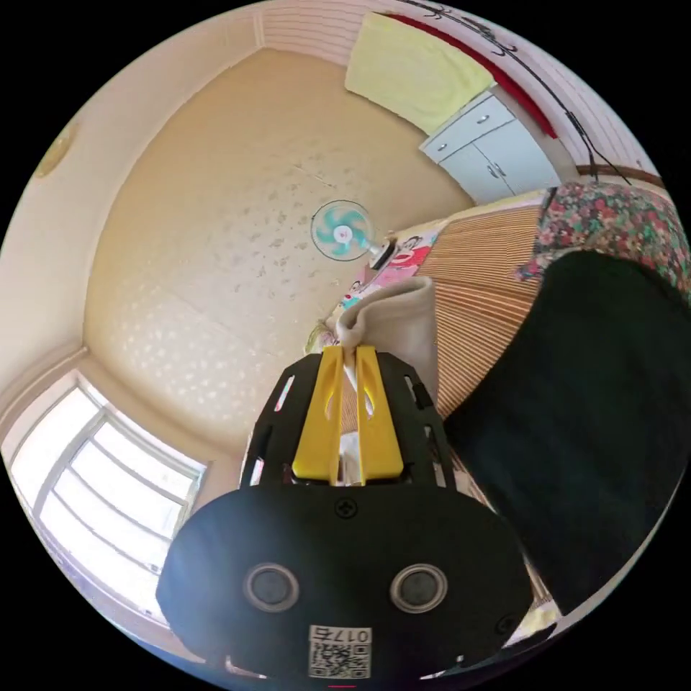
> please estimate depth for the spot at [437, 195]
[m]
I'd estimate 1.251 meters.
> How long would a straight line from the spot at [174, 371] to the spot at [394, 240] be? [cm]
The distance is about 210.9 centimeters.
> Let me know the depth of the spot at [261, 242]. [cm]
124.1 centimeters.
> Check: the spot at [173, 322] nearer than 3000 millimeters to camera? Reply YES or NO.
YES
